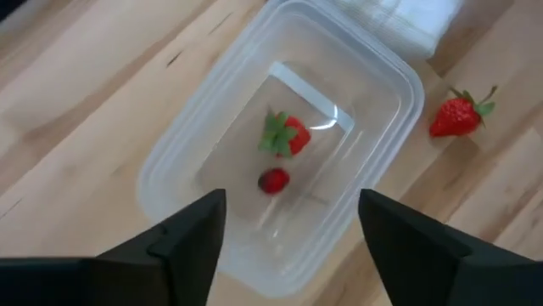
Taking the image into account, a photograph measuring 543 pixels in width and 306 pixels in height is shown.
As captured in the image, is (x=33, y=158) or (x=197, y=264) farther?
(x=33, y=158)

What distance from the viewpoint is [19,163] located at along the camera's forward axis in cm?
20.4

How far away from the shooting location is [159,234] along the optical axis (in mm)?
67

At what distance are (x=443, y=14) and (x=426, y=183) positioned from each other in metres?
0.132

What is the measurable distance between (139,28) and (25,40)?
84 millimetres

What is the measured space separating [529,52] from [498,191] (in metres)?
0.131

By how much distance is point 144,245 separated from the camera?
2.43 inches

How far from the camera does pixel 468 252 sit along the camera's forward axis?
60mm

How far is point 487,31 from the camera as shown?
245 millimetres

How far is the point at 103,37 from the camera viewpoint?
0.701ft

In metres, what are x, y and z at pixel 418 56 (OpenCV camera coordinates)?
(0.107, -0.073, 0.202)

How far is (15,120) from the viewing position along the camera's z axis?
0.673 feet

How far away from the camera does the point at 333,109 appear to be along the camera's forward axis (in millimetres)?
228

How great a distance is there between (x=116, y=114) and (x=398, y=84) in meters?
0.209

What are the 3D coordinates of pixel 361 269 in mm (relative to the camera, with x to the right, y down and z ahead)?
(73, 94, 225)

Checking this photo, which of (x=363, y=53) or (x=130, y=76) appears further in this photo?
(x=130, y=76)

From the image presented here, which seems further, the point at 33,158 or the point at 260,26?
the point at 33,158
